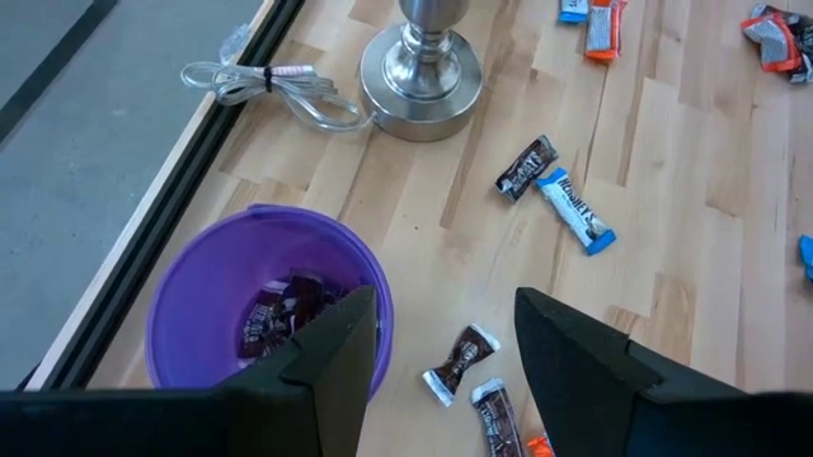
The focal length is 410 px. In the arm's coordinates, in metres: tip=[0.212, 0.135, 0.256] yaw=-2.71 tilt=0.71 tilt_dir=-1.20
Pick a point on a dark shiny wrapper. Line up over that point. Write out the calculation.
Dark shiny wrapper: at (540, 154)
Spot straight below the gripper: (407, 360)
Gap right in the image ≈ 0.135 m
Gap up in the image ≈ 0.201 m
Image right, in the arm's axes = (cos(yaw), sin(yaw)) = (cos(-2.71), sin(-2.71)) = (-0.908, -0.418)
Image up, in the arm's axes = (-sin(yaw), cos(yaw)) = (0.418, -0.908)
Move = gap right · image right + gap up · image up = 0.135 · (-0.908, -0.418) + 0.201 · (0.418, -0.908) = (-0.039, -0.239) m
New position = tip + move = (0.212, 0.135) + (-0.039, -0.239) = (0.173, -0.104) m
Distance to move = √((-0.039)² + (-0.239)²) = 0.242 m
Lined up already (within 0.02 m)? 0.242 ≥ 0.02, so no
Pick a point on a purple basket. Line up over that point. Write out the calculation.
Purple basket: at (272, 239)
Spot straight below the gripper: (407, 360)
Gap right in the image ≈ -0.102 m
Gap up in the image ≈ 0.081 m
Image right, in the arm's axes = (cos(yaw), sin(yaw)) = (cos(-2.71), sin(-2.71)) = (-0.908, -0.418)
Image up, in the arm's axes = (-sin(yaw), cos(yaw)) = (0.418, -0.908)
Move = gap right · image right + gap up · image up = -0.102 · (-0.908, -0.418) + 0.081 · (0.418, -0.908) = (0.126, -0.031) m
New position = tip + move = (0.212, 0.135) + (0.126, -0.031) = (0.338, 0.104) m
Distance to move = √(0.126² + (-0.031)²) = 0.130 m
Lined up already (within 0.02 m)? 0.130 ≥ 0.02, so no
